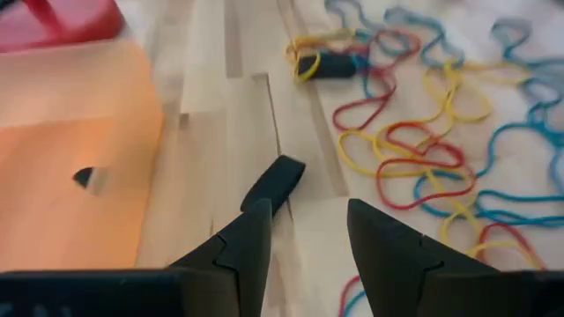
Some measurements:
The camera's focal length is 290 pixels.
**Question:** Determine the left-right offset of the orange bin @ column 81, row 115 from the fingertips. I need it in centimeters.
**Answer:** 20.2 centimeters to the left

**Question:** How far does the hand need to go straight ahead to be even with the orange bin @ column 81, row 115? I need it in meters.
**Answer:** 0.168 meters

